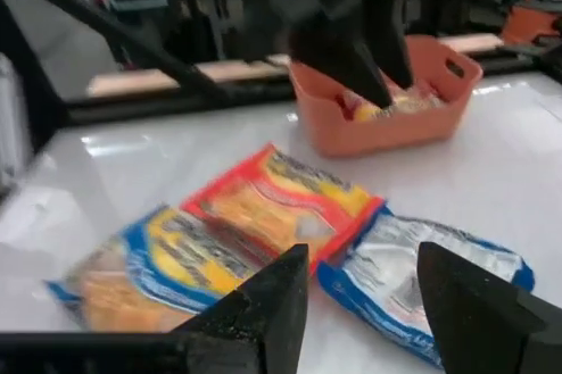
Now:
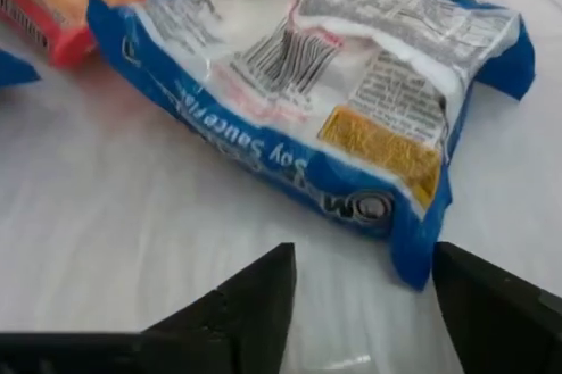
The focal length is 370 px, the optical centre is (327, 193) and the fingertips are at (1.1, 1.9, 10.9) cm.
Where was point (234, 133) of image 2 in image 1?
[397, 330]
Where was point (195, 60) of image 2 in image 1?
[375, 295]
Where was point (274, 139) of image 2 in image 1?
[416, 332]
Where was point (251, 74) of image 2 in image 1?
[400, 300]
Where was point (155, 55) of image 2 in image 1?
[356, 292]
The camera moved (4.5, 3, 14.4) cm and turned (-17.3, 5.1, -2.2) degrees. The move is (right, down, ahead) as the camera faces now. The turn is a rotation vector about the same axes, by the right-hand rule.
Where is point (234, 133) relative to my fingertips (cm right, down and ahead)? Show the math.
In image 1: (397, 330)
Lens distortion: small
Corrected for the turn = (397, 330) rotated by (17.3, -5.1, 2.2) degrees = (357, 213)
Parallax in x = 357 - 234 = 123 px
Pixels from centre = 357 - 327 = 30 px
Depth = (focal length * move right - pixels from centre * move ahead) / parallax = (370 * 4.5 - 30 * 14.4) / 123 = (1665 - 432) / 123 = 1233 / 123 = 10.0 cm
Right of the camera = (x - centre x) * depth / focal length = (234 - 327) * 10.0 / 370 = -2.5 cm
Down from the camera = (y - centre y) * depth / focal length = (133 - 193) * 10.0 / 370 = -1.6 cm
Offset = (right, down, depth) - fingertips = (-2.5, -1.6, 10.0) - (1.1, 1.9, 10.9) = (-3.6, -3.5, -0.9) cm
Would the fingertips close on that exact spot? no
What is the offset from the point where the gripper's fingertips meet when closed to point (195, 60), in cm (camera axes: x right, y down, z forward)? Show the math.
In image 1: (375, 295)
Lens distortion: small
Corrected for the turn = (375, 295) rotated by (17.3, -5.1, 2.2) degrees = (339, 182)
Parallax in x = 339 - 195 = 144 px
Pixels from centre = 339 - 327 = 12 px
Depth = (focal length * move right - pixels from centre * move ahead) / parallax = (370 * 4.5 - 12 * 14.4) / 144 = (1665 - 172.8) / 144 = 1492.2 / 144 = 10.4 cm
Right of the camera = (x - centre x) * depth / focal length = (195 - 327) * 10.4 / 370 = -3.7 cm
Down from the camera = (y - centre y) * depth / focal length = (60 - 193) * 10.4 / 370 = -3.7 cm
Offset = (right, down, depth) - fingertips = (-3.7, -3.7, 10.4) - (1.1, 1.9, 10.9) = (-4.8, -5.6, -0.5) cm
Would the fingertips close on that exact spot? no
